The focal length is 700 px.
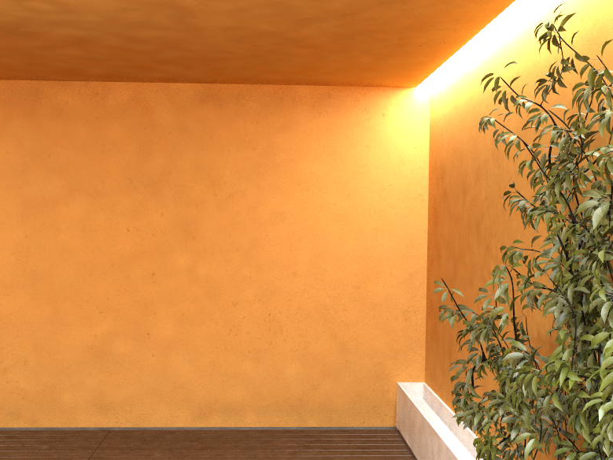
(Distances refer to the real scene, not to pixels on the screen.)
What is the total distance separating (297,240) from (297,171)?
0.60 metres

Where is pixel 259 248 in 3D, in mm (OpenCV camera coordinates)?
(-414, 162, 6101)

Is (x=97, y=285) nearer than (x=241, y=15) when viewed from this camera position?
No

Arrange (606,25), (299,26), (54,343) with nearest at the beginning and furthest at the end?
(606,25) < (299,26) < (54,343)

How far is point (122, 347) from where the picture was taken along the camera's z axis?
19.8 feet

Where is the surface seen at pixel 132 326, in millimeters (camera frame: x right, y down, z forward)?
(-1519, 842, 6049)

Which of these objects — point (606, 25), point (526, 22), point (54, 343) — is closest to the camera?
point (606, 25)

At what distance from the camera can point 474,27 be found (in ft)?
13.9

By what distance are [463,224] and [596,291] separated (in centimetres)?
305

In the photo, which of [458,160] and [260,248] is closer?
[458,160]

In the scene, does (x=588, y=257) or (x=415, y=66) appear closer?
(x=588, y=257)

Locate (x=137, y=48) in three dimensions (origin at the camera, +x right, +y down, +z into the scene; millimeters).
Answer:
(-1162, -1244, 4813)

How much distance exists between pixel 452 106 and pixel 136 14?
8.31 ft

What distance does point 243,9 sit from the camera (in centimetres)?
391

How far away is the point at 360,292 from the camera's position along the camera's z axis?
20.2 ft

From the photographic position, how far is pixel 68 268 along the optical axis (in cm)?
601

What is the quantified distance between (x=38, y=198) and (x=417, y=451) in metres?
3.78

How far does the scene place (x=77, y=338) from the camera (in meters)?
6.02

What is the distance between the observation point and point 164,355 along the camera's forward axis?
607cm

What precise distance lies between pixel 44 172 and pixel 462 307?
4.03 m

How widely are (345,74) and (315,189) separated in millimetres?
1041

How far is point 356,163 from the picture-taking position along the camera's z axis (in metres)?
6.14

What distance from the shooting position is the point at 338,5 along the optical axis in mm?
3820
